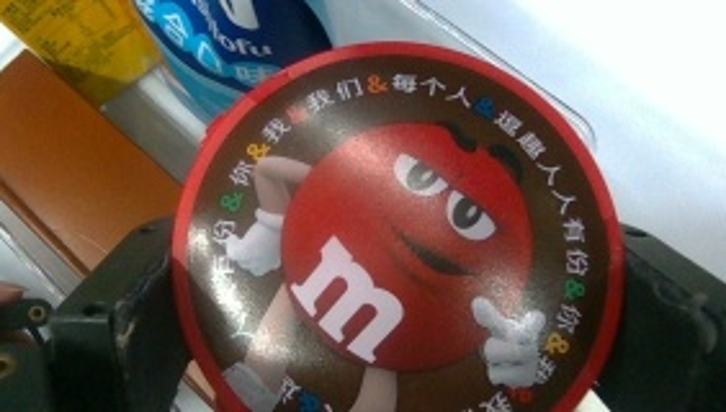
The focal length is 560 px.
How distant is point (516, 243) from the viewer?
8.3cm

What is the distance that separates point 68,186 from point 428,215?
0.539 feet

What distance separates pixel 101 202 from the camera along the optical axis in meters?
0.196

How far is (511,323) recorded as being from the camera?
0.081 metres

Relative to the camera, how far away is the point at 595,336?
8.2cm

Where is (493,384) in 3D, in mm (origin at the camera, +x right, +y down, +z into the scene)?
(18, 25, 79)

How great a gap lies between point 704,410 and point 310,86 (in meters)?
0.067

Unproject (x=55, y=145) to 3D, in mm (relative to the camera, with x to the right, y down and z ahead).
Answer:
(-115, -23, 202)

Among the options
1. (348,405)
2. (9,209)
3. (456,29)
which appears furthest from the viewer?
(456,29)

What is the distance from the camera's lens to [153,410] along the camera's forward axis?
7.4 centimetres

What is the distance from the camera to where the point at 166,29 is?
0.553 feet

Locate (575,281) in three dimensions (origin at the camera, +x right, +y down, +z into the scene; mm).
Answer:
(31, 11, 83)

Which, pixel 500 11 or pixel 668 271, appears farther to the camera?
pixel 500 11

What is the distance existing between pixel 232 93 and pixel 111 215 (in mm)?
63

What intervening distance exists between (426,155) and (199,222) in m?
0.035

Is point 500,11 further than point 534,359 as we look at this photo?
Yes

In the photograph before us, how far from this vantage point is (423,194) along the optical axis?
0.274 ft

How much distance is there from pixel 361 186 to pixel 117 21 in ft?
0.647

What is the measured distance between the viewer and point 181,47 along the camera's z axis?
169mm

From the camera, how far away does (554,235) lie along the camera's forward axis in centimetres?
8.3

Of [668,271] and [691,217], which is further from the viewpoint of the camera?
[691,217]

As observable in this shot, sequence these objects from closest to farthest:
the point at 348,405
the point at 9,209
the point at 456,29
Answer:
the point at 348,405 → the point at 9,209 → the point at 456,29

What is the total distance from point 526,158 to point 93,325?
6.3 cm
